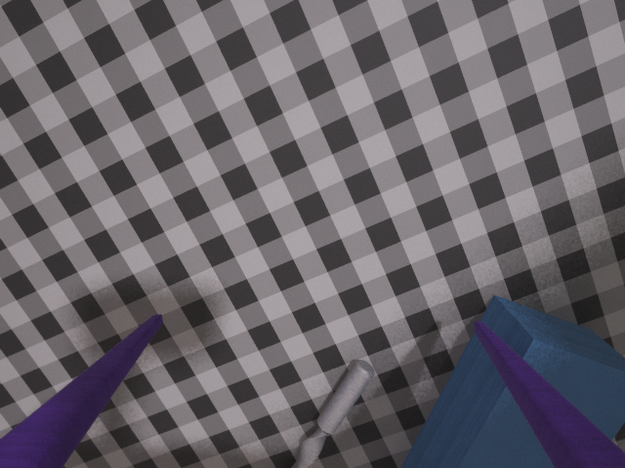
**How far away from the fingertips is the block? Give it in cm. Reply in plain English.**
The gap between the jaw tips and the block is about 6.3 cm.

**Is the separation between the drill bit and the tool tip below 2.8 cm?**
no

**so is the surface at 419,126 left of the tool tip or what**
no

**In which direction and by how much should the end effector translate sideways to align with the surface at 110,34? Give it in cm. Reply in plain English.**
The lateral shift required before the jaws line up with the surface at 110,34 is 6.8 cm left.

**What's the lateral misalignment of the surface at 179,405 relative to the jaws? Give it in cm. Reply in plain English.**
Measured left/right from the fingertips, the surface at 179,405 sits 5.9 cm left.

